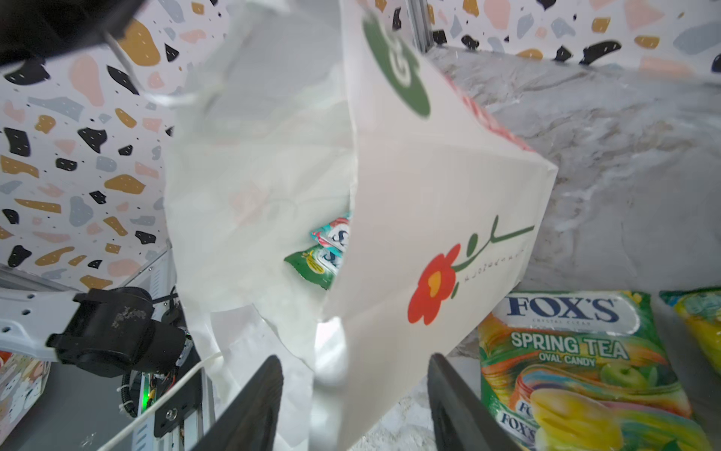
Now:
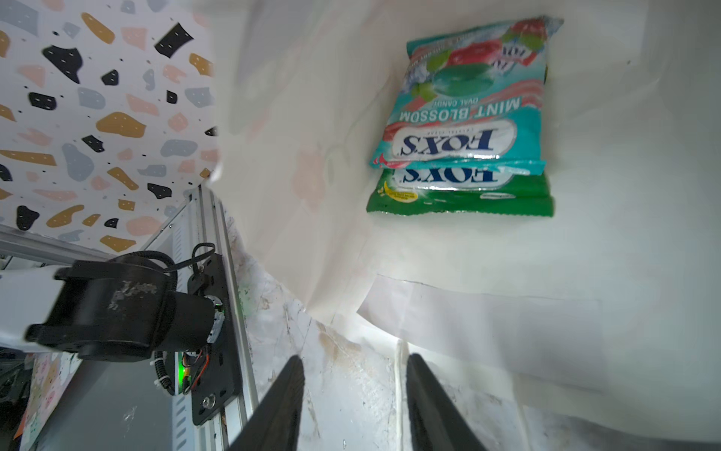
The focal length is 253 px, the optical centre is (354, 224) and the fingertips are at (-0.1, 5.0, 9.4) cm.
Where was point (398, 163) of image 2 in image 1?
[325, 242]
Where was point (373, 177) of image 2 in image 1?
[308, 243]
